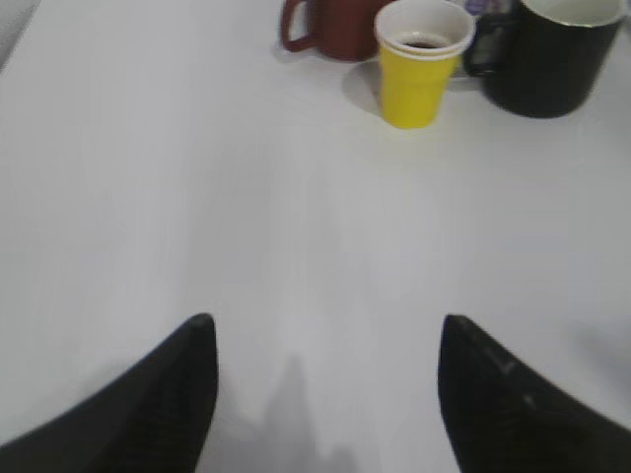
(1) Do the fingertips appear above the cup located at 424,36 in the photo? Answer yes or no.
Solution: no
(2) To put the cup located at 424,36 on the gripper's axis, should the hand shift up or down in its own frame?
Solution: up
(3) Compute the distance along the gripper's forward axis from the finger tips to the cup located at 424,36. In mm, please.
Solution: 318
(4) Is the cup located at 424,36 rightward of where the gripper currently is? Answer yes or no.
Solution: yes
